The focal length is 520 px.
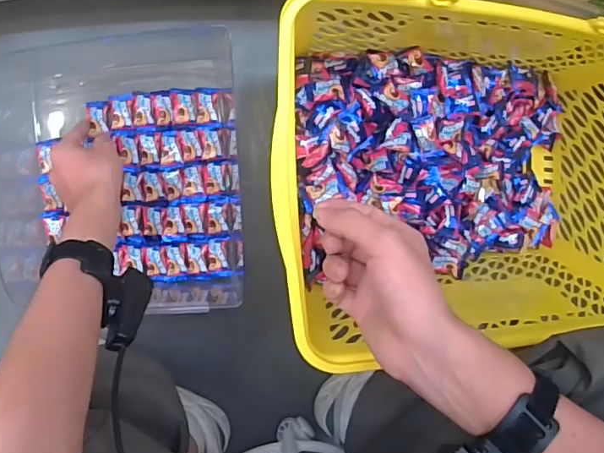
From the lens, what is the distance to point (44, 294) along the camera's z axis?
32.8 centimetres

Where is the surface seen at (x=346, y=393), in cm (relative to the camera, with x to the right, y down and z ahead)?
(6.2, 20.0, 61.8)

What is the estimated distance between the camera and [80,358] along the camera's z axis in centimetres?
31.8

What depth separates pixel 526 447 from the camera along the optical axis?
0.915ft

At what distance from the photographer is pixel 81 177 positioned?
0.446m

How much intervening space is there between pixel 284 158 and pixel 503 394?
223 mm

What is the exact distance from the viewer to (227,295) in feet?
2.060

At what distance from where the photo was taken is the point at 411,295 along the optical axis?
1.047 feet

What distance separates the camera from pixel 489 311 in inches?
20.11

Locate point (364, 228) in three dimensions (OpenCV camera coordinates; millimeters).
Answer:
(42, 1, 345)

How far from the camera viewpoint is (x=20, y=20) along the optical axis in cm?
55.7

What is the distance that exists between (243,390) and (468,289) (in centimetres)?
32.5

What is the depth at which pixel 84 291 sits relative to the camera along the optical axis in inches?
13.81

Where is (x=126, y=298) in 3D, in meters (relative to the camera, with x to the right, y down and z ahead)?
(-0.145, 0.060, 0.412)
